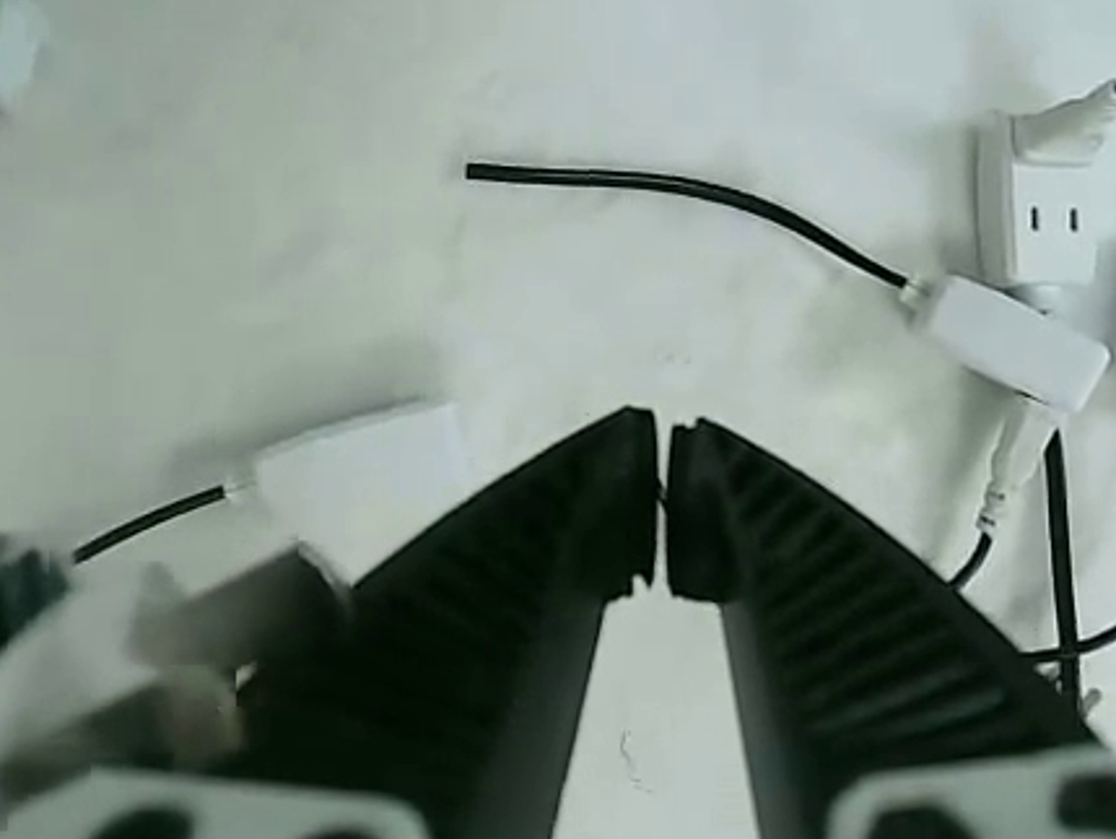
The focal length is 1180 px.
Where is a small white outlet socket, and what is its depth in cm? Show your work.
Position in the image: (1039, 240)
Edges: (980, 202), (1092, 198)
Size in pixels = sqrt((1092 - 980)**2 + (202 - 198)**2) = 112 px
True size ~ 3.2 cm
Distance from the camera = focal length * true size / size in pixels = 1180 * 3.2 / 112 = 33.7 cm
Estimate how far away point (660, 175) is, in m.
0.343
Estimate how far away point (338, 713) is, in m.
0.088
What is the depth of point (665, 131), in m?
0.346
